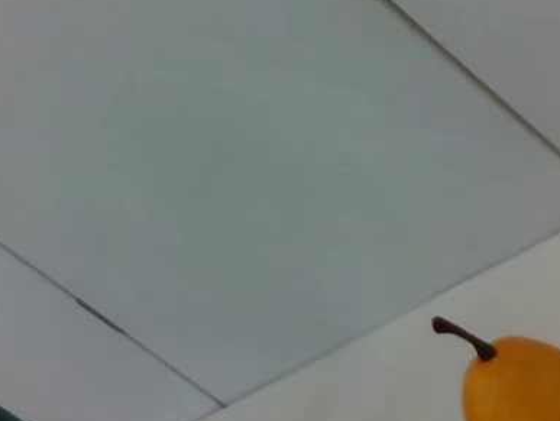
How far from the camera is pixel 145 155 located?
495 millimetres

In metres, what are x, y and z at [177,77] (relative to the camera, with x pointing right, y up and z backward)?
(-0.053, 0.068, -0.446)

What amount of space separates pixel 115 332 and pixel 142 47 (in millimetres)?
267

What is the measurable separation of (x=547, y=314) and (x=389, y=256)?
109mm

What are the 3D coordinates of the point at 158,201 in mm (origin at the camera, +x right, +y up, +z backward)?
(-72, 5, -520)

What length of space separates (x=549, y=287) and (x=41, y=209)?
0.31 m

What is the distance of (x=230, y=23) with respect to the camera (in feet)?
1.35

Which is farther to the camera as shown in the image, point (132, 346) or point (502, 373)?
point (132, 346)

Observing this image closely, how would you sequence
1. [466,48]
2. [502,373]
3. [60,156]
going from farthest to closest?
[60,156]
[466,48]
[502,373]

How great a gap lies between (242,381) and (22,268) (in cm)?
17.6

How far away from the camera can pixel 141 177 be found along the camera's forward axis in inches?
20.01

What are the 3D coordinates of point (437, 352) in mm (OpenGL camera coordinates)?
(84, -75, -471)

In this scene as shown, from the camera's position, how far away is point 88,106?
18.89 inches

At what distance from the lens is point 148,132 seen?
0.48 metres

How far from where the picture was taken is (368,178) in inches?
18.11

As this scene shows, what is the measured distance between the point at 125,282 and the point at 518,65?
311 mm

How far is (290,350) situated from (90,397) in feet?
0.70

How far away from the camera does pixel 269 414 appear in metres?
0.60

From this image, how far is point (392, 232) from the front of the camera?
484mm

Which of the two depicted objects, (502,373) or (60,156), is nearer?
(502,373)

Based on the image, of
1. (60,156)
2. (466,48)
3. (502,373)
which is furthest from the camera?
(60,156)

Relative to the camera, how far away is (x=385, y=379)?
0.50 metres

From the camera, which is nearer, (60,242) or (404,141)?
(404,141)
